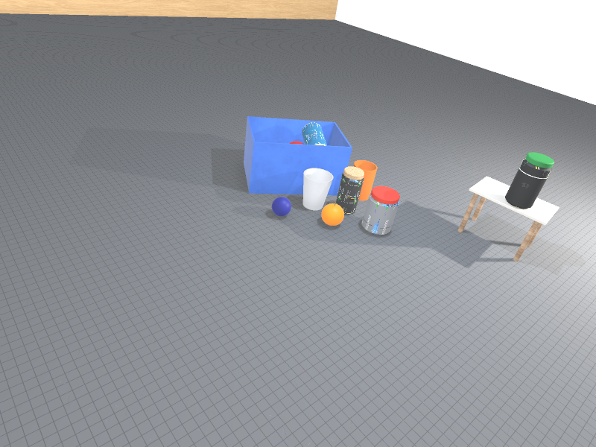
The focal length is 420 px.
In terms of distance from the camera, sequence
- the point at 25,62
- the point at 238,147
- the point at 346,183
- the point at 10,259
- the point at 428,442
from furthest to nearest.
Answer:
1. the point at 25,62
2. the point at 238,147
3. the point at 346,183
4. the point at 10,259
5. the point at 428,442

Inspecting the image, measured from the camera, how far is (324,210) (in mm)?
1184

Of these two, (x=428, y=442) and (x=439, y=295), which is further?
(x=439, y=295)

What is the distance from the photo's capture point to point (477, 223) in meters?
1.336

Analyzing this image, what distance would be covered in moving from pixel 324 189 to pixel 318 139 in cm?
17.6

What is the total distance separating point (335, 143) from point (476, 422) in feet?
3.032

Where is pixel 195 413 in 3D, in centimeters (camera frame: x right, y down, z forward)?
(-17.0, 31.4, 69.2)

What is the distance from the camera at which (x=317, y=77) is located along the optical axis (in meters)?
2.497

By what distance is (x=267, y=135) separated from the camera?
55.08 inches

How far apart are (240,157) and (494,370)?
1.022 metres

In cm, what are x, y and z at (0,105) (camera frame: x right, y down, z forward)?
(-110.5, -43.8, 155.1)

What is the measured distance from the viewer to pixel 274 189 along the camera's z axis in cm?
129.9

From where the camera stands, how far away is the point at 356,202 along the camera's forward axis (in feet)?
4.094

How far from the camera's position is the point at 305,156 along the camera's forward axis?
125.3 cm

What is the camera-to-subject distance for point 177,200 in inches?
47.36

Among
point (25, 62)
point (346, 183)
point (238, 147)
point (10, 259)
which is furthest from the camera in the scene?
point (25, 62)

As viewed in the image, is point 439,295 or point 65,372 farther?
point 439,295

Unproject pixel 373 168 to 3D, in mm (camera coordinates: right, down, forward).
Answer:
(243, -176, 1342)

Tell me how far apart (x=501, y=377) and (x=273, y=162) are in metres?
0.797

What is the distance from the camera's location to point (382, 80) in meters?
2.658

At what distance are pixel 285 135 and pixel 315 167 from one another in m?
0.205

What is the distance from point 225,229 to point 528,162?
2.678 feet

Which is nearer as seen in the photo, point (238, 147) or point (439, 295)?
point (439, 295)
